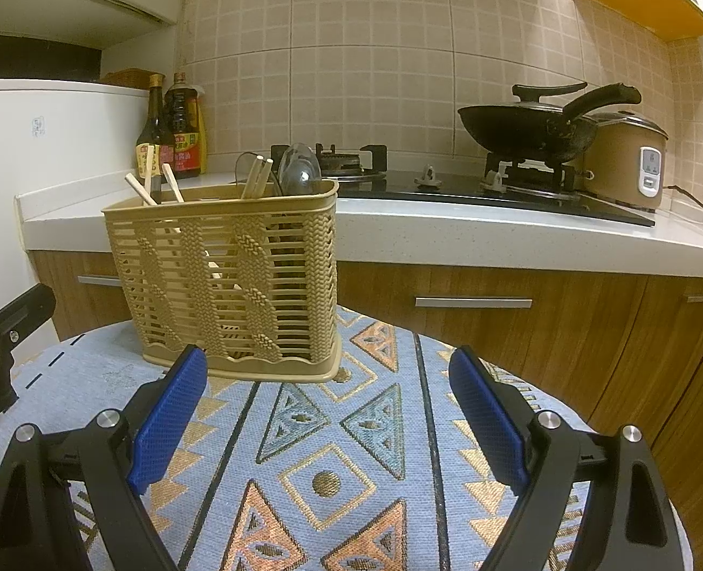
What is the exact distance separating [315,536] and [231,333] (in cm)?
15.7

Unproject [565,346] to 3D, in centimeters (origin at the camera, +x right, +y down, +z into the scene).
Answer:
(30.0, 8.8, 39.1)

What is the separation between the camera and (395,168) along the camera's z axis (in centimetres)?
85.0

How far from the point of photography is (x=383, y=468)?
0.600 feet

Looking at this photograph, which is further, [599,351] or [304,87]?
[304,87]

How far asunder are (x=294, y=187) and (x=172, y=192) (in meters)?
0.120

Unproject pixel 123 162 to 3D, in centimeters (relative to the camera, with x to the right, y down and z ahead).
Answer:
(-53.6, -28.6, 61.1)

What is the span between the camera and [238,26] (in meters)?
0.691

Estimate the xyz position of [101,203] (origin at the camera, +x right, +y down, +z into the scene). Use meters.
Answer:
(-0.427, -0.136, 0.438)

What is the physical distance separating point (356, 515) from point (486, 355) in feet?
1.001

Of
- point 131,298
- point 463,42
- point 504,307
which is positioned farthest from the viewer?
point 463,42

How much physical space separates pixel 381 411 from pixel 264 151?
32.06 inches

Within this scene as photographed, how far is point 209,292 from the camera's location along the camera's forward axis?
0.223 meters

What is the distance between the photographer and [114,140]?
56.0cm

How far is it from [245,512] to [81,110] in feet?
2.436

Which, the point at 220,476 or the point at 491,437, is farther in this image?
the point at 220,476

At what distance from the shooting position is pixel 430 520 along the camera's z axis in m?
0.147

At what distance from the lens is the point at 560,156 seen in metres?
0.496

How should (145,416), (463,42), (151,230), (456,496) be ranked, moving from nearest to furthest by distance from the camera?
(145,416) < (456,496) < (151,230) < (463,42)

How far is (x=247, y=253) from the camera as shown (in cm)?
20.9

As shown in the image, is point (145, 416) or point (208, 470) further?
point (208, 470)

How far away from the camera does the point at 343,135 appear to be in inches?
32.35

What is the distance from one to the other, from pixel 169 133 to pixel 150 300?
61.2cm
